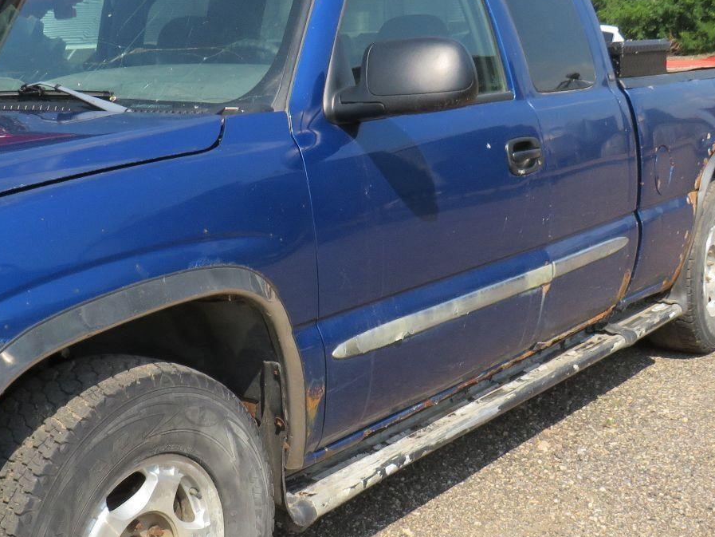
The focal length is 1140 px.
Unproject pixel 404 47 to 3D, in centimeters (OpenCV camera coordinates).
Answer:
(11, -55, 285)

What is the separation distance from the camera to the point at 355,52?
3.14 metres

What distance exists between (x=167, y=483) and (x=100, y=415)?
0.33 meters

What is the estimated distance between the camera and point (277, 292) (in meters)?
2.68

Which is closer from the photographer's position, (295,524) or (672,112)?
(295,524)

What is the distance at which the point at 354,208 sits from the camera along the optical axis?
292cm

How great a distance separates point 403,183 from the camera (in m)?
3.09

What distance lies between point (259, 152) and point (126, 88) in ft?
1.76

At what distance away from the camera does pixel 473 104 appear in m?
3.51

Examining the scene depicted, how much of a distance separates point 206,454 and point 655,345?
354cm

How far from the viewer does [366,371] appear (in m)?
3.03

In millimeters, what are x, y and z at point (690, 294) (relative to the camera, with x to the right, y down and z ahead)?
(1432, 107, 5157)

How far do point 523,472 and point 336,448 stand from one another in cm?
122

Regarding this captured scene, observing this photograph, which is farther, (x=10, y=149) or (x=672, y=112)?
(x=672, y=112)

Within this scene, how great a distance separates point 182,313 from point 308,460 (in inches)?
20.6

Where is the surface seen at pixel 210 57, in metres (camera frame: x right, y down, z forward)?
(-0.39, -0.57, 3.03)

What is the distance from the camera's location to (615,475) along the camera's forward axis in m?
4.08

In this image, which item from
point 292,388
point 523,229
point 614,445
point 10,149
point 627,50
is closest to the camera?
point 10,149

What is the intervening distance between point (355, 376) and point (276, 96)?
29.6 inches

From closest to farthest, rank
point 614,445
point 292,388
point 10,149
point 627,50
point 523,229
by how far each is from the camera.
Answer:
point 10,149
point 292,388
point 523,229
point 614,445
point 627,50

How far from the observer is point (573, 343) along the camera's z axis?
4422mm

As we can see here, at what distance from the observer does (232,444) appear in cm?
260

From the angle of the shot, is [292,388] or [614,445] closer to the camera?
[292,388]
